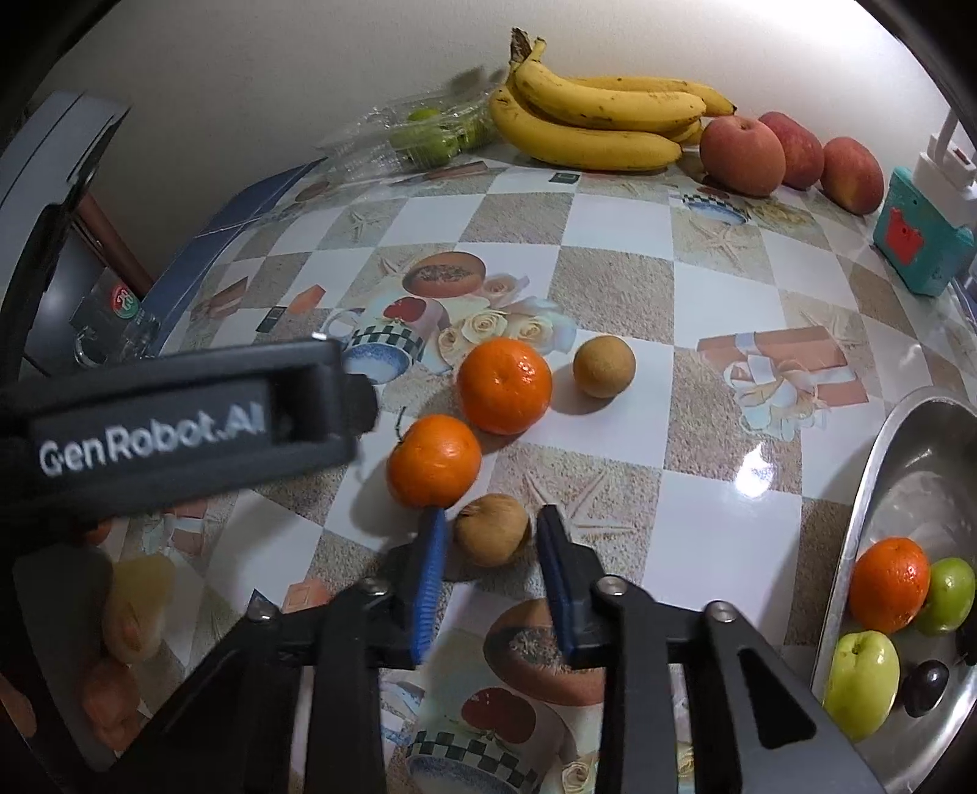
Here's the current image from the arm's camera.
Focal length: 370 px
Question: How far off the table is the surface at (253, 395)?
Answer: The surface at (253, 395) is 10.8 centimetres above the table.

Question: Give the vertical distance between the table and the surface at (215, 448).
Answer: The surface at (215, 448) is 10.9 centimetres above the table.

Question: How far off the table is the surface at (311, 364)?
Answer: The surface at (311, 364) is 10.4 centimetres above the table.

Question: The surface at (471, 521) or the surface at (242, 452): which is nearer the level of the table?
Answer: The one that's lower is the surface at (471, 521).

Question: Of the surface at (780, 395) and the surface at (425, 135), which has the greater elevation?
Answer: Of the surface at (780, 395) and the surface at (425, 135), the surface at (425, 135) is higher.

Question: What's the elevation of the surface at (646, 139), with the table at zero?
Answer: Measured up from the table, the surface at (646, 139) is at 2.9 centimetres.

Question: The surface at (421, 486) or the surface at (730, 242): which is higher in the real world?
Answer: Of the surface at (421, 486) and the surface at (730, 242), the surface at (421, 486) is higher.

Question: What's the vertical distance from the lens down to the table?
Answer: The lens's height over the table is 13.9 centimetres.

